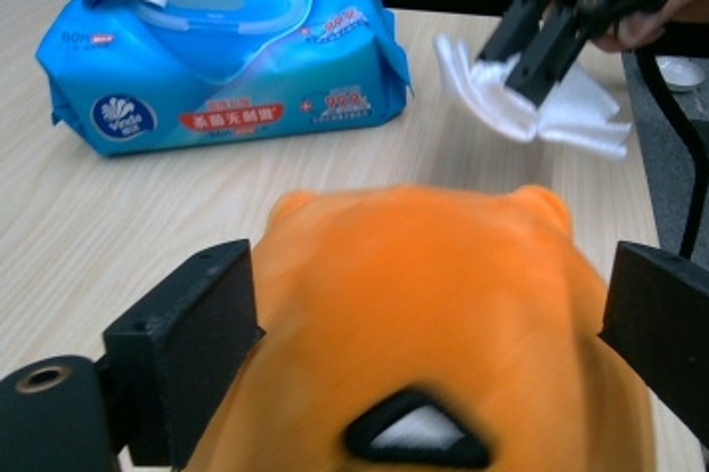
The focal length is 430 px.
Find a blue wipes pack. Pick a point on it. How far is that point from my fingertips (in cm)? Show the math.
Where the fingertips would meet: pixel (429, 261), depth ≈ 11.4 cm
Blue wipes pack: pixel (220, 74), depth ≈ 24.0 cm
Forward = object depth − fingertip depth = 24.0 − 11.4 = 12.6 cm
Right of the fingertips ≈ -10.6 cm
Down from the fingertips ≈ -9.6 cm
Total distance = √(forward² + right² + down²) = √(12.6² + (-10.6)² + (-9.6)²) = 19.1 cm
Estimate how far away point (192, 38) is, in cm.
23.9
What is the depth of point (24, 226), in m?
0.243
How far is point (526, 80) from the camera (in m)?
0.164
